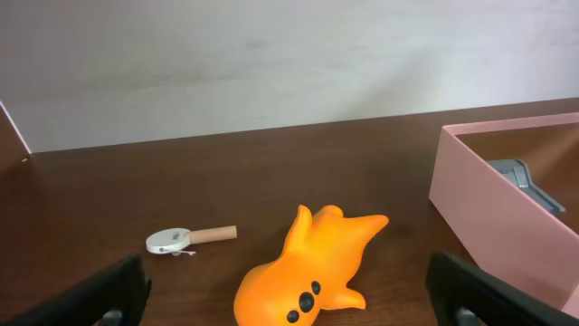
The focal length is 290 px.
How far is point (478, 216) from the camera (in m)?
0.275
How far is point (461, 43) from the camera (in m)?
0.554
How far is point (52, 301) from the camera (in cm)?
6.4
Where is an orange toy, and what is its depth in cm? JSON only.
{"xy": [292, 286], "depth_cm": 21.3}
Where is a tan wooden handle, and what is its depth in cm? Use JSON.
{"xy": [220, 234], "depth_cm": 34.1}
